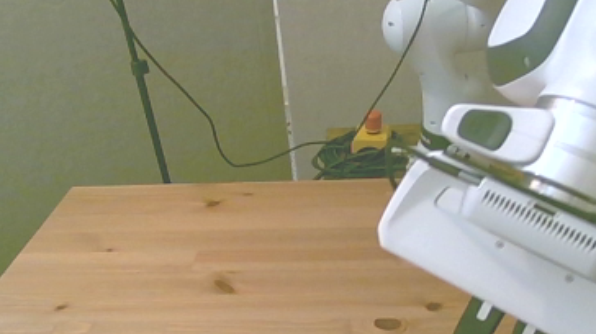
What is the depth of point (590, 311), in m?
0.36
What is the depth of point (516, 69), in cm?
42.0
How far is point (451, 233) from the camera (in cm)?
40.2
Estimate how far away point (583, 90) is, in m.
0.35
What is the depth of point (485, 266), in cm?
39.1
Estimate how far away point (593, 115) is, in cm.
34.8
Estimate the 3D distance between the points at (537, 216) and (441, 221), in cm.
5.9
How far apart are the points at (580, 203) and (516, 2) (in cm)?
15.6
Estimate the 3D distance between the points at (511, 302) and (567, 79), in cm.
13.3
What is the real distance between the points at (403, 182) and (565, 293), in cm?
12.0
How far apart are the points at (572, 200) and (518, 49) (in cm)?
11.1
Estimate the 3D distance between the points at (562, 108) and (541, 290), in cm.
10.5
